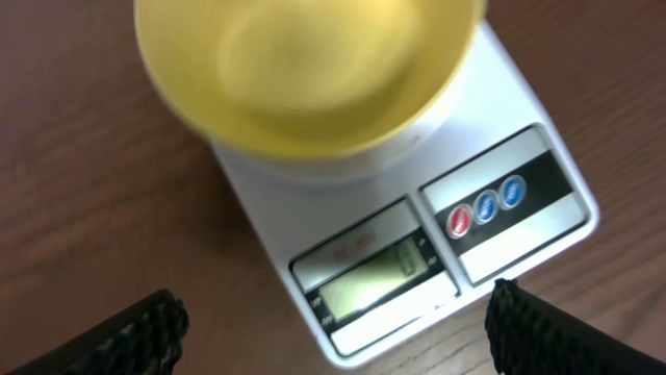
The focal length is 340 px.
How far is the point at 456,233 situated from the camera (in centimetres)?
16.5

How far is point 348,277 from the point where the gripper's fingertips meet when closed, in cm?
7.1

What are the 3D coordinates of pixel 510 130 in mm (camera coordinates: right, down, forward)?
(86, -28, 165)

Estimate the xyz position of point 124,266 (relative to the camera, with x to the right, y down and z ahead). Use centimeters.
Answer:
(-12.1, 4.5, 19.3)

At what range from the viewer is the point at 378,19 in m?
0.151

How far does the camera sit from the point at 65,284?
0.637ft

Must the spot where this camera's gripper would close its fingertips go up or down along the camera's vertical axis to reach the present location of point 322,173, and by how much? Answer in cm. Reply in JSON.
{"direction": "up", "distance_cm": 4.0}

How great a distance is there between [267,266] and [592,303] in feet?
0.560

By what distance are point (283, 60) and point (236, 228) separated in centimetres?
9.4

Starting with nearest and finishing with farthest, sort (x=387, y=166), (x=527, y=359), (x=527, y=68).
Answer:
(x=527, y=359), (x=387, y=166), (x=527, y=68)

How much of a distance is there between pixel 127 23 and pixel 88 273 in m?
0.154

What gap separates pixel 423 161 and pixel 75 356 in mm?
145

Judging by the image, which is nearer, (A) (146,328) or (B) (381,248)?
(A) (146,328)

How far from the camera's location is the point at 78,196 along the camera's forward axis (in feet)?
0.655

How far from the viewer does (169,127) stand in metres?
0.200

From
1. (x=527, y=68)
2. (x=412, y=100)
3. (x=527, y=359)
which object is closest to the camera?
(x=527, y=359)

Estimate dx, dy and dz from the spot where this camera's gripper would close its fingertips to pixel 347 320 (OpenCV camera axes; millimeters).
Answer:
(7, 31, 70)

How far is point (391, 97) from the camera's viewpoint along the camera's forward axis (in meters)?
0.146

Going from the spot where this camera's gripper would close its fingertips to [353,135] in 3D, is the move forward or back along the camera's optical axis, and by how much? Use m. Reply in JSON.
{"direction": "forward", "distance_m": 0.044}

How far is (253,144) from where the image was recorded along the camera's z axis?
0.384ft

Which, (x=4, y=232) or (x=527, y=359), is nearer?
(x=527, y=359)

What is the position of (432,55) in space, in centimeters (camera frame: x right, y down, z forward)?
(3.9, -5.3, 13.6)

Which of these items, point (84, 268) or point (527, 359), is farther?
point (84, 268)

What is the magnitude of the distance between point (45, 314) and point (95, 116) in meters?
0.119

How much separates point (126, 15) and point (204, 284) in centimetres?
17.5

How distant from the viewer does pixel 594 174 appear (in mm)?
178

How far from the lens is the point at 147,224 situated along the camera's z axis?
0.194 m
